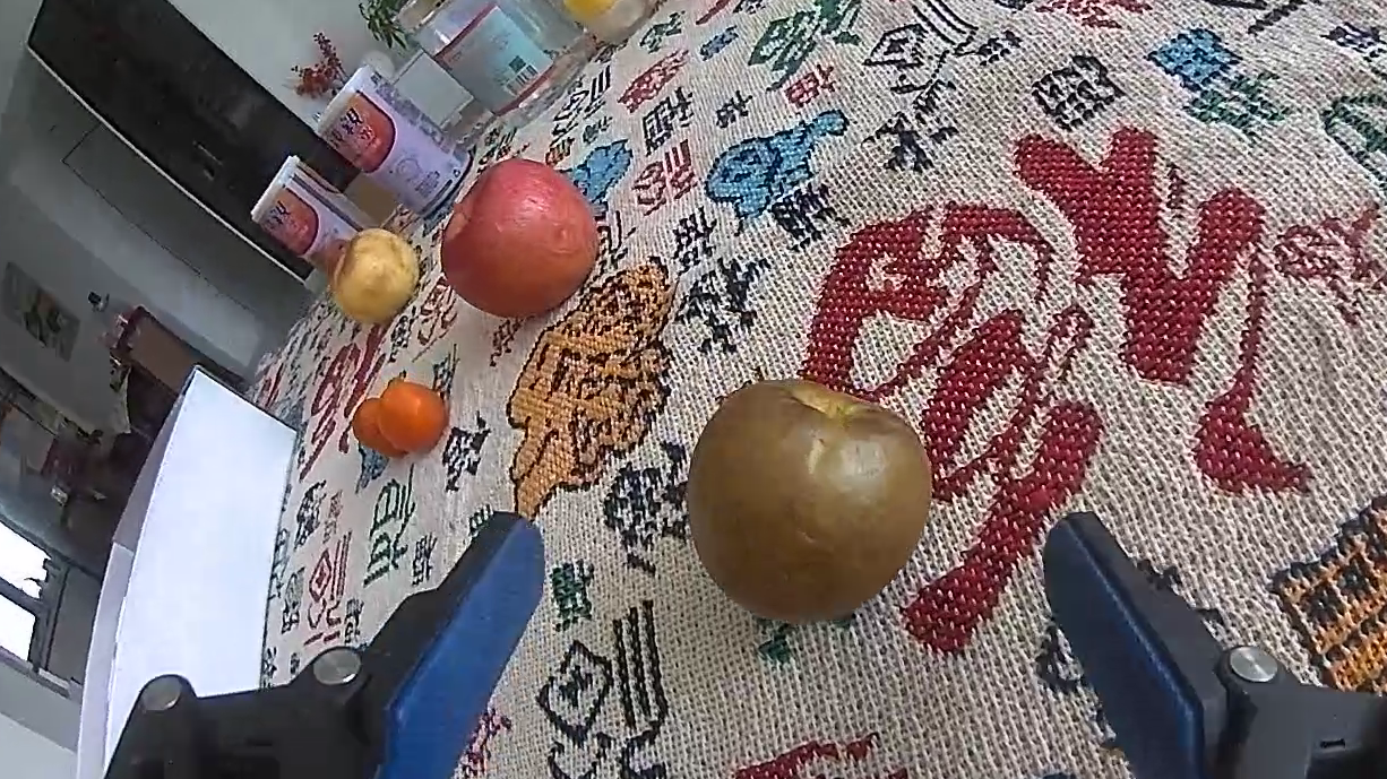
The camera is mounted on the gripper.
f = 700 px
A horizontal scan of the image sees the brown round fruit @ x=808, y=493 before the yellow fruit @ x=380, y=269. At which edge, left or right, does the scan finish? Left
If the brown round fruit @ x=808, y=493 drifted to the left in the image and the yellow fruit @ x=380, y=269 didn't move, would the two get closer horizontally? Yes
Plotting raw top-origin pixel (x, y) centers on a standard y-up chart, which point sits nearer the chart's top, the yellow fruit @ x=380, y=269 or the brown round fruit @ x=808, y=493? The brown round fruit
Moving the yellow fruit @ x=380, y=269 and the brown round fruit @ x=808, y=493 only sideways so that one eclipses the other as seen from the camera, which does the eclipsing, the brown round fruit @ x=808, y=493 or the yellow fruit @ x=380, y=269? The brown round fruit
